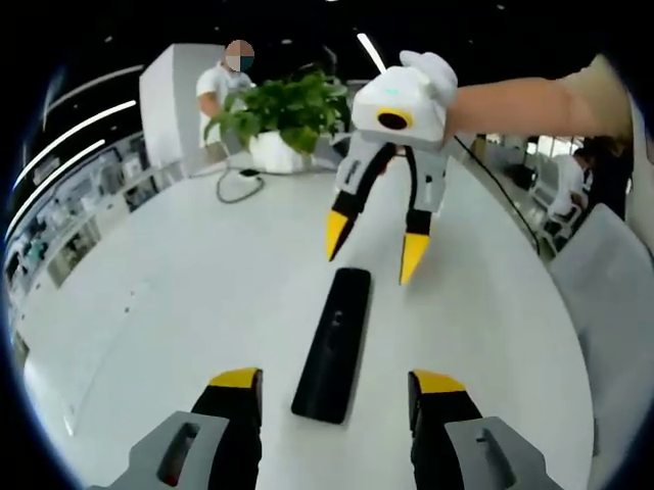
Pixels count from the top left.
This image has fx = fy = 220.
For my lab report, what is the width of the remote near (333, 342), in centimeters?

3.9

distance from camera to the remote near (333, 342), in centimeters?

16.6

